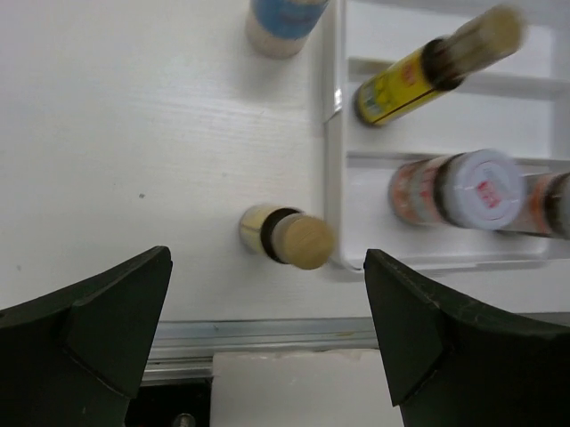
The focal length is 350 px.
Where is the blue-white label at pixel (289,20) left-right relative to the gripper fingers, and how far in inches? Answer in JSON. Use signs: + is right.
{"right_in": 0.5}

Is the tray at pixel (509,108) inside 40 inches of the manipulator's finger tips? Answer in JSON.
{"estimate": true}

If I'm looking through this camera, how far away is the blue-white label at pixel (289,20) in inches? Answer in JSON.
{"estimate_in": 10.2}

